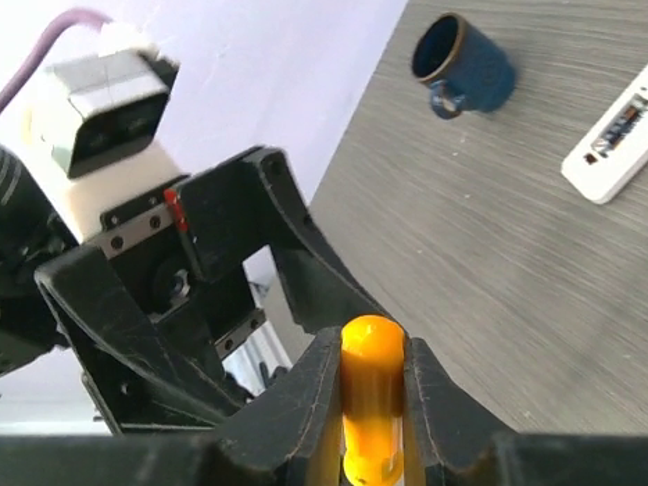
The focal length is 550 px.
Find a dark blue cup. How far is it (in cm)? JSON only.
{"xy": [462, 63], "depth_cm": 44.8}
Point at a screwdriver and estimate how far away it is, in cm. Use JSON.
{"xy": [375, 410], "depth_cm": 13.8}
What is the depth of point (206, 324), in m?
0.267
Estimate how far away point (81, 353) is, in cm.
20.8
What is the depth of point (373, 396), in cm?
13.5
